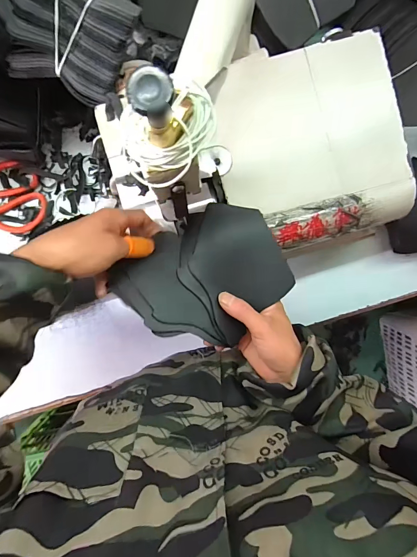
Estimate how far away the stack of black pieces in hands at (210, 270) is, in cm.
36.3
